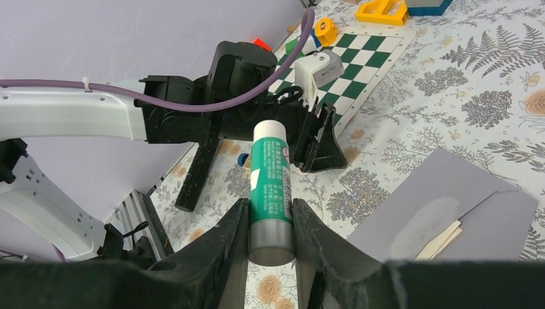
1. Looking at this photo, what's the depth of pixel (167,38)? [m]
The depth is 0.786 m.
2. Could you estimate how far pixel (233,129) is from the camera? [m]
Somewhere near 0.400 m.
3. Give me the range from the camera to pixel (323,64). [m]
About 0.394 m.
4. Would pixel (46,5) be more than 1 m from the camera in this shot? (Y/N)
N.
5. What's the camera's distance to pixel (433,189)? [m]
It's 0.400 m away.
6. I'd like the distance from the camera to pixel (358,240). [m]
It's about 0.420 m away.
7. Is pixel (202,94) less than 0.74 m out from the lens? (Y/N)
Y.
